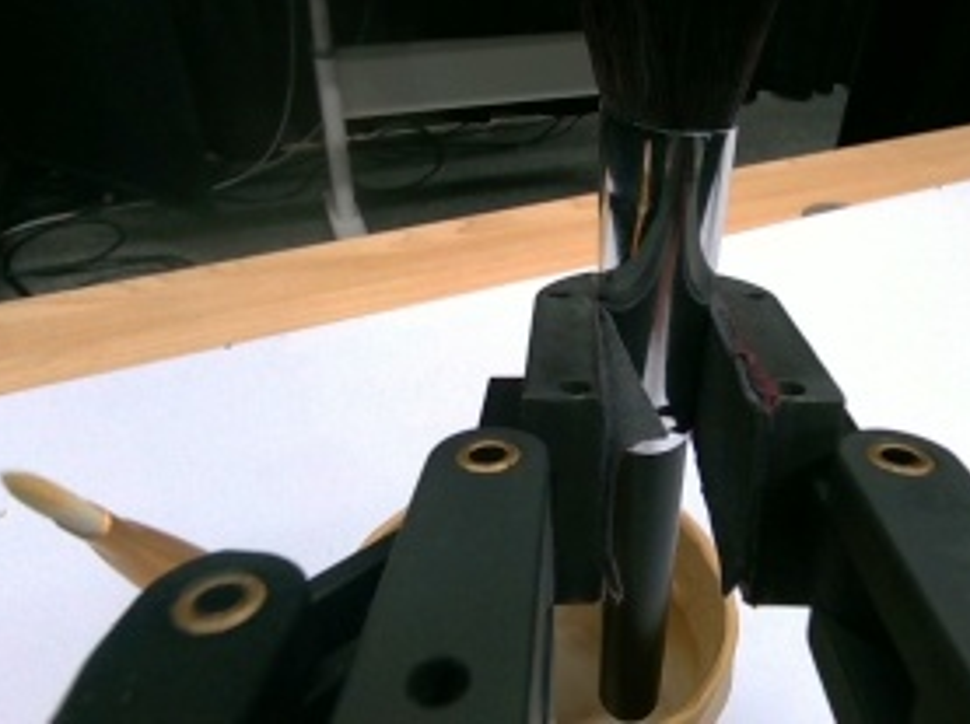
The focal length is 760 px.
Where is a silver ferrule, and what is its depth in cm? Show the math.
Position in the image: (663, 169)
Edges: (603, 266), (711, 279)
Size in pixels = sqrt((711 - 603)^2 + (279 - 266)^2) = 109 px
Actual size: about 1.3 cm
Depth = focal length * actual size / size in pixels = 760 * 1.3 / 109 = 9.1 cm
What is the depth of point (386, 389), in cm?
29.3
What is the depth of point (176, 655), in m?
0.051
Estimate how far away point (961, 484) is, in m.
0.068
